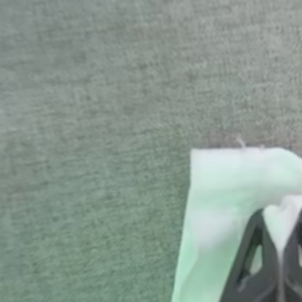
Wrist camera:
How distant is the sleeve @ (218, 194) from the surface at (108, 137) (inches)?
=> around 1.1 inches
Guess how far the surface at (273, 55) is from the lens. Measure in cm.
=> around 9.3 centimeters
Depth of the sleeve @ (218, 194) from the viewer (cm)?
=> around 9.5 centimeters
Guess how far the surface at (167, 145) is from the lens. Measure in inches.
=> around 3.9 inches
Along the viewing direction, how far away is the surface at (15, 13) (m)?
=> around 0.105 meters
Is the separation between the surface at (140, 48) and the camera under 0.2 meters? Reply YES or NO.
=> YES
